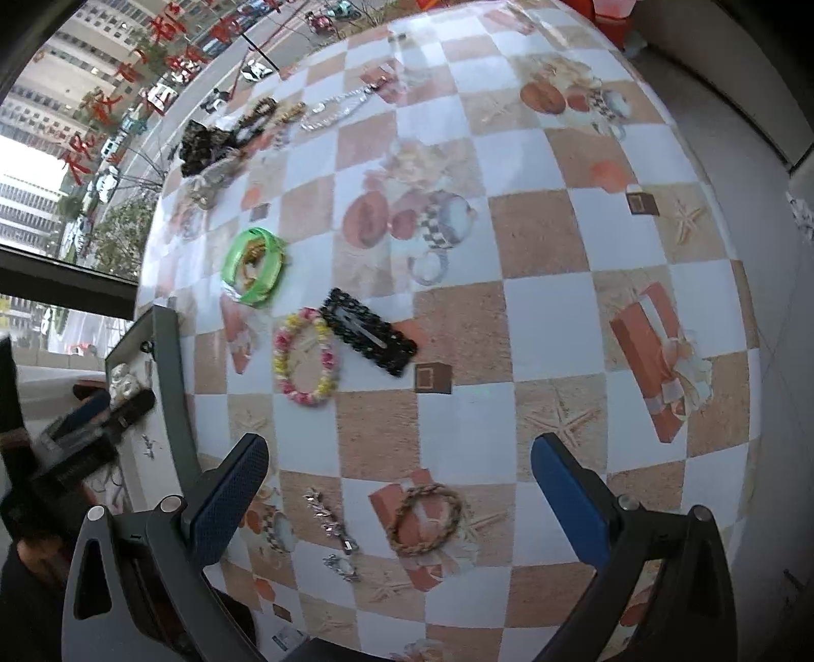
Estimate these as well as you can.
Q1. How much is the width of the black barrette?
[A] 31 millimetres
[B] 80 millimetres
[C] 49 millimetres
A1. [A]

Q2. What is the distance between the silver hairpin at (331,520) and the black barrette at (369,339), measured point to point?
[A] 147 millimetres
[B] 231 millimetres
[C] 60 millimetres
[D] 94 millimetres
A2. [A]

